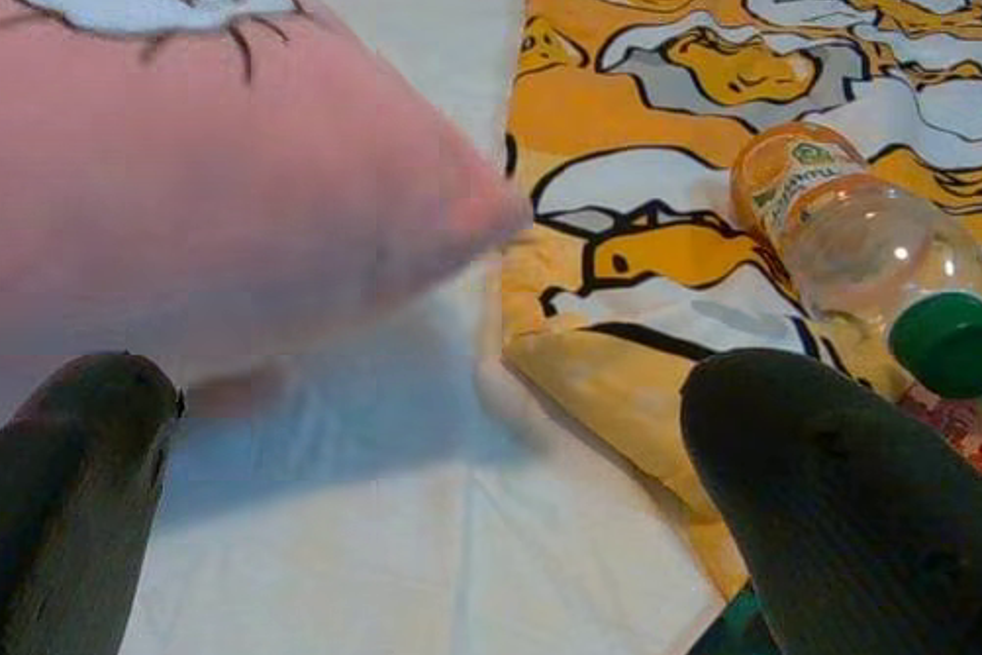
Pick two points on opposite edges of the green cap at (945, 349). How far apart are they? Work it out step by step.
Actual span: about 3.3 cm
Edge pixels: (945, 293), (945, 397)
Span in pixels = 397 - 293 = 104 px
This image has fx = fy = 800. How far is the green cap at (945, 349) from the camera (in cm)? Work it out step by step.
Depth = focal length * actual span / span in pixels = 800 * 3.3 / 104 = 25.4 cm
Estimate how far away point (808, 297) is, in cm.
30.6
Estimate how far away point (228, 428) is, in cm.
28.9
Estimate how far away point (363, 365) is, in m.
0.317
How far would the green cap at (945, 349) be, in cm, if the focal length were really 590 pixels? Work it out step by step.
Depth = focal length * actual span / span in pixels = 590 * 3.3 / 104 = 18.7 cm
